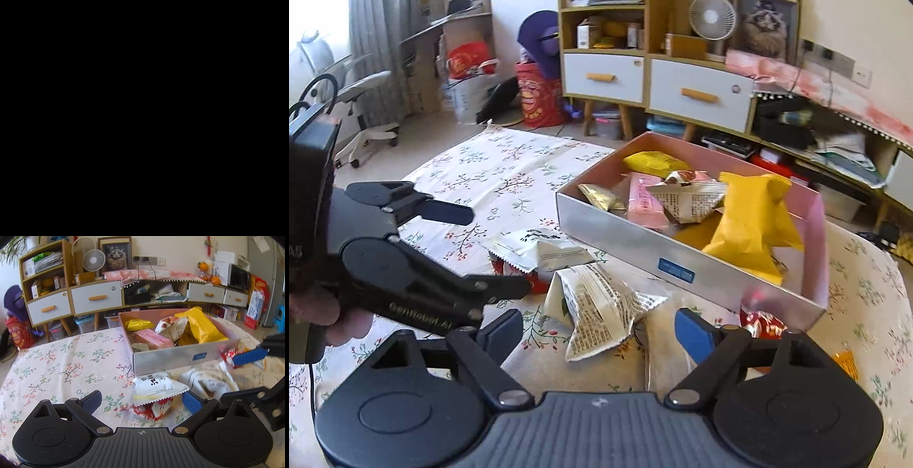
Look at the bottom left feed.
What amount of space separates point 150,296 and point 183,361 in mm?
878

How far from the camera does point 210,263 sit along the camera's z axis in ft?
3.42

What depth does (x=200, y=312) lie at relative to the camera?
26.2 cm

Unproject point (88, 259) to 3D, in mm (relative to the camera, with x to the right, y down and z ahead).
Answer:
(-410, -762, 736)

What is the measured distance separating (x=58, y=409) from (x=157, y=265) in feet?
4.49

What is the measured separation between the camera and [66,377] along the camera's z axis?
0.23 m

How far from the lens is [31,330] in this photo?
87.3cm

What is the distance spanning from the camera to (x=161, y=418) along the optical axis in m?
0.17

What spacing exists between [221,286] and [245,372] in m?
1.26

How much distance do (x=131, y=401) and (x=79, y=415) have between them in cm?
12.3

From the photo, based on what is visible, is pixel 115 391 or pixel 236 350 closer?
pixel 115 391

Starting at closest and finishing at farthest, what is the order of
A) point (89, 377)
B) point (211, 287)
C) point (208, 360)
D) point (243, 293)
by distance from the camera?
point (89, 377) → point (208, 360) → point (211, 287) → point (243, 293)

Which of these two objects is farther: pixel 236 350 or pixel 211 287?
pixel 211 287

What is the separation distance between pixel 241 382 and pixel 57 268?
1139 millimetres

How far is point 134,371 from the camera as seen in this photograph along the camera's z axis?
8.62 inches

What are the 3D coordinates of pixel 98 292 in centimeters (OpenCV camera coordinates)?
(-31.4, -47.9, 82.8)

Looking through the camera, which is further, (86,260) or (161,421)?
(86,260)

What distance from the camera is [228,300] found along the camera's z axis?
3.661ft

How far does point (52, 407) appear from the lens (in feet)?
0.24

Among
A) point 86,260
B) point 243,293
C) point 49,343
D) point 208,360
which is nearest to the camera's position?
point 208,360

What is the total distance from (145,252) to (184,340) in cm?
114.5

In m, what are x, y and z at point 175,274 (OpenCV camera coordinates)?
(0.266, -0.708, 0.927)

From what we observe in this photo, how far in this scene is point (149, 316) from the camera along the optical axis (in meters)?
0.37
